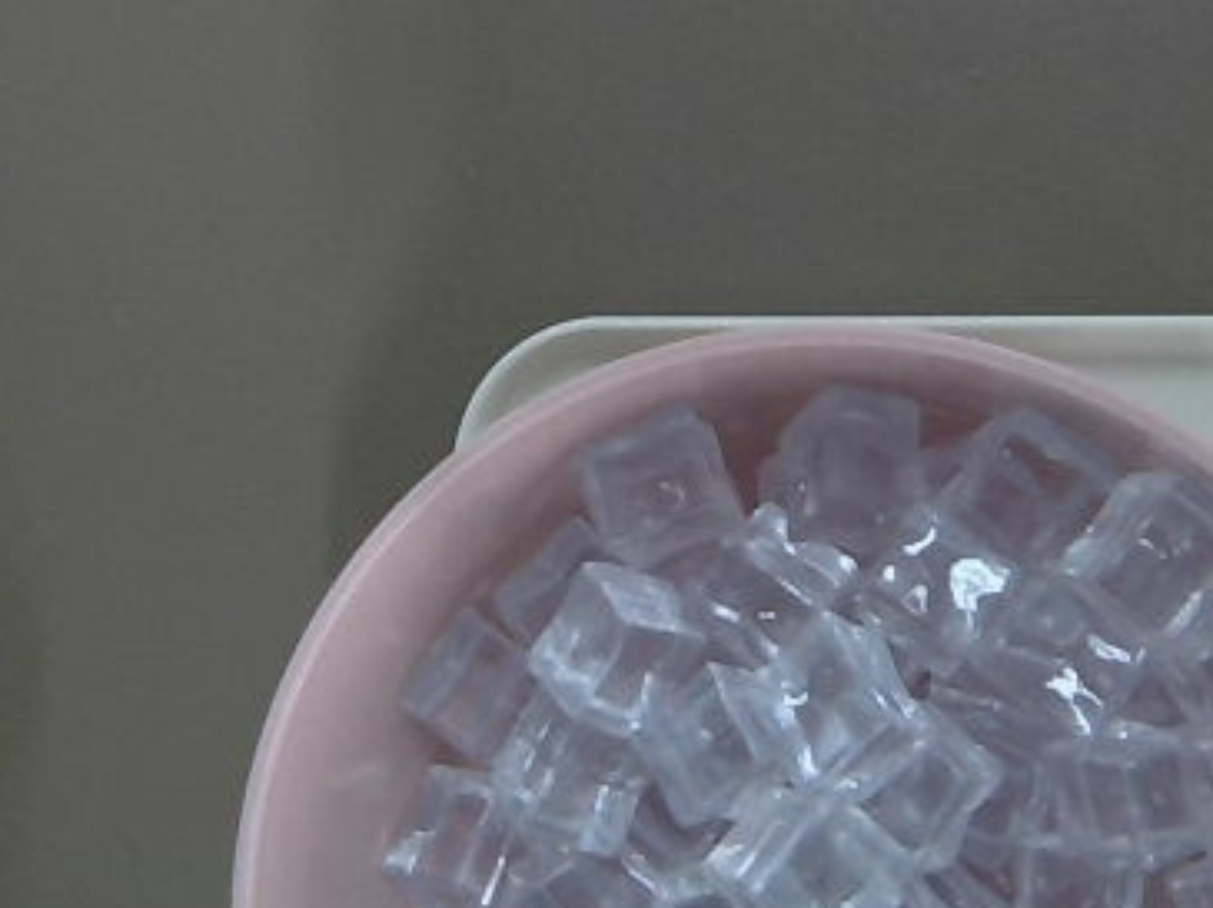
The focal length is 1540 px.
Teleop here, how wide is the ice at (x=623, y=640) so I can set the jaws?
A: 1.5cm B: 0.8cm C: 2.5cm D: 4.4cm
C
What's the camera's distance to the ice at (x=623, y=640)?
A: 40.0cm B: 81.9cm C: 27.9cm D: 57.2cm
C
